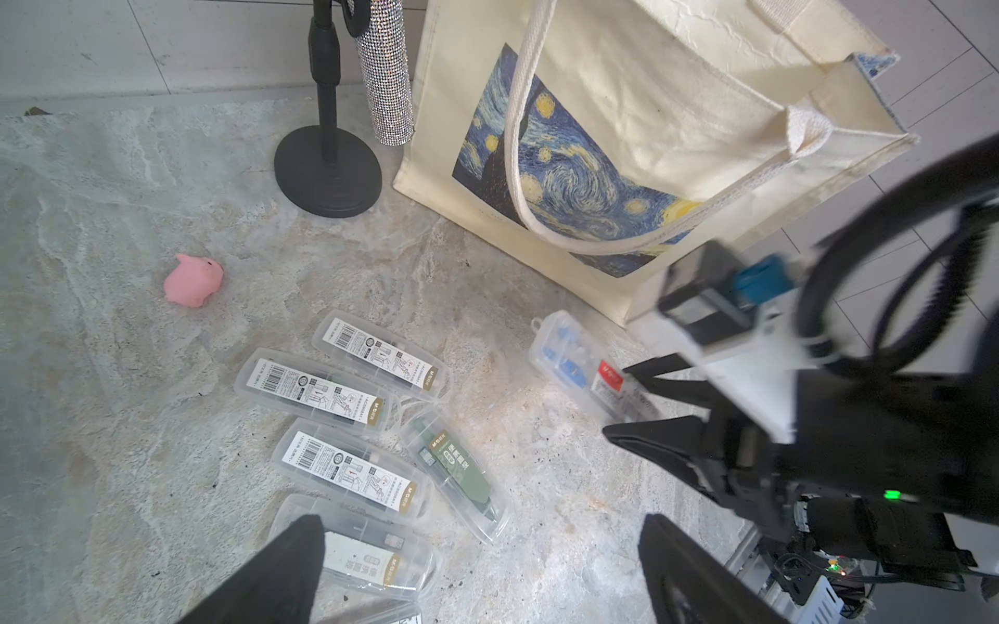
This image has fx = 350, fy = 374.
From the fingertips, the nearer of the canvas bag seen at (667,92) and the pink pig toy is the canvas bag.
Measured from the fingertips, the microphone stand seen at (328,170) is three hundred ninety-eight millimetres away.
